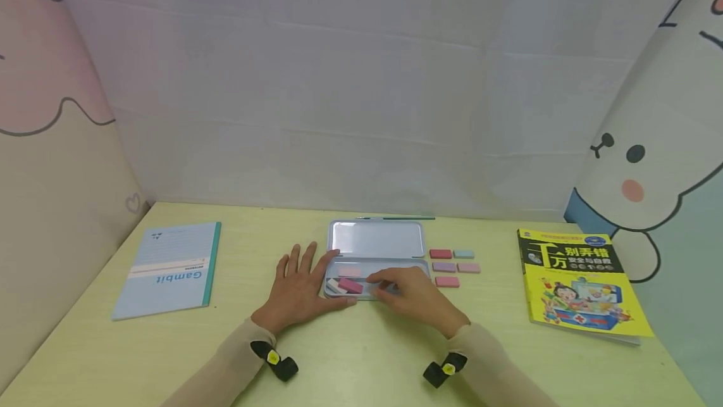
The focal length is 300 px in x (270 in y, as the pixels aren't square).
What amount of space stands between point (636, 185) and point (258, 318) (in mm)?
728

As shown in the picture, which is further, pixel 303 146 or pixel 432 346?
pixel 303 146

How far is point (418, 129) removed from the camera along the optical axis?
1.811ft

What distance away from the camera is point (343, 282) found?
0.551 metres

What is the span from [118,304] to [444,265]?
58.2cm

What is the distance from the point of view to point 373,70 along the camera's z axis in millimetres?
486

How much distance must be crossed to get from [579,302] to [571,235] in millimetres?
168

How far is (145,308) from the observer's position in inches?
19.92

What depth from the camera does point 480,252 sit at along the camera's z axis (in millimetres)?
640

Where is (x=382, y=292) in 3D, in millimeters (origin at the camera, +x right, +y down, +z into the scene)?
(34, 157, 486)

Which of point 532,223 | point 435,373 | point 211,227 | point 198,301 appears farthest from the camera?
point 532,223

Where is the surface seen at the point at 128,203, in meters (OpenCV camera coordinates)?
(-0.478, -0.001, 0.621)

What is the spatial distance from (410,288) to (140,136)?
60.3cm

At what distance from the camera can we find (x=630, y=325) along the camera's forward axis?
50.1 centimetres

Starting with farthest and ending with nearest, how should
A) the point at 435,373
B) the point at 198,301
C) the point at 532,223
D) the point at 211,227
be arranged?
1. the point at 532,223
2. the point at 211,227
3. the point at 198,301
4. the point at 435,373

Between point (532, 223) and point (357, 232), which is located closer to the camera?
point (357, 232)

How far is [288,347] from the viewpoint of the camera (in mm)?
462

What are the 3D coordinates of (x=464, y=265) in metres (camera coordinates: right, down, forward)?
(0.207, 0.139, 0.609)

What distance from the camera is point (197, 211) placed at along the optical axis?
2.251 feet

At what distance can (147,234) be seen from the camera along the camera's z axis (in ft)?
2.037

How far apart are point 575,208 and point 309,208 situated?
629mm

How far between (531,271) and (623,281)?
0.480 feet
